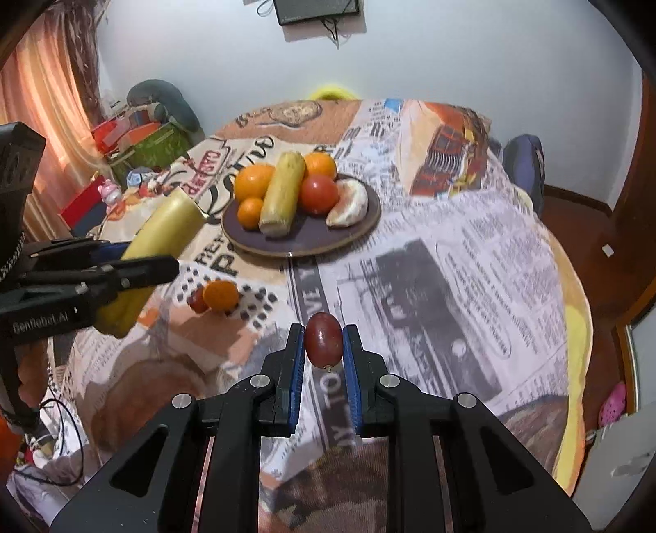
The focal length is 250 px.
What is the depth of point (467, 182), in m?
0.309
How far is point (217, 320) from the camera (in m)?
0.222
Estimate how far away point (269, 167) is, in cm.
30.1
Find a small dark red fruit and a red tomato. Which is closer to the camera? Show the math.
Small dark red fruit: pixel (322, 339), depth ≈ 11.7 cm
Red tomato: pixel (320, 195), depth ≈ 28.3 cm
Depths: 11.7 < 28.3
Closer: small dark red fruit
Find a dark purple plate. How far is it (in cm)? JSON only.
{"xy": [310, 238], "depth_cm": 27.7}
